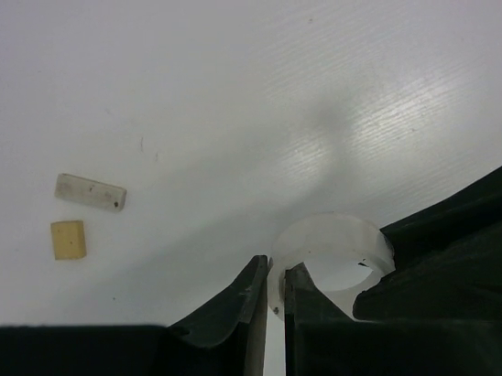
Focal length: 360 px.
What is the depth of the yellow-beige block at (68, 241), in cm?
31.1
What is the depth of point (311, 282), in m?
0.112
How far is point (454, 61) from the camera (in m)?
0.318
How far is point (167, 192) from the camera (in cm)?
31.2
